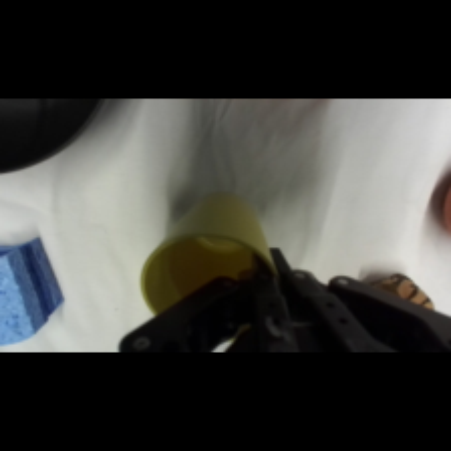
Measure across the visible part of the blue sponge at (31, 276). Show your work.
Physical size: about 7.5 cm
Edges: (31, 242), (31, 335)
Size in pixels = 335 - 242 = 93 px
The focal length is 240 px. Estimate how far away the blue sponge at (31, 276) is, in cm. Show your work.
Depth = focal length * physical size / size in pixels = 240 * 7.5 / 93 = 19.4 cm
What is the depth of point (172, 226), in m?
0.220
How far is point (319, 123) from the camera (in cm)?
20.5
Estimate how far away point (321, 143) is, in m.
0.210
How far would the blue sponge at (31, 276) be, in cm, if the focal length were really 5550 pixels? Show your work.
Depth = focal length * physical size / size in pixels = 5550 * 7.5 / 93 = 447.6 cm
